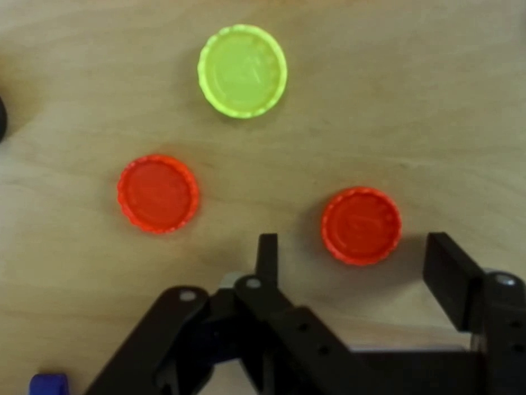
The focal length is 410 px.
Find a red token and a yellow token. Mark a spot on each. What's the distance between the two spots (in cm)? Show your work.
Red token: at (362, 225), depth ~ 16.6 cm
Yellow token: at (242, 71), depth ~ 15.2 cm
Offset across the image ~ 7.4 cm
Depth offset = 16.6 - 15.2 = 1.4 cm
Total distance = sqrt(offset across the image**2 + depth offset**2) = sqrt(7.4**2 + 1.4**2) = 7.5 cm
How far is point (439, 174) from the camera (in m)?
0.162
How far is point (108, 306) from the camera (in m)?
0.186
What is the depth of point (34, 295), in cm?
18.7
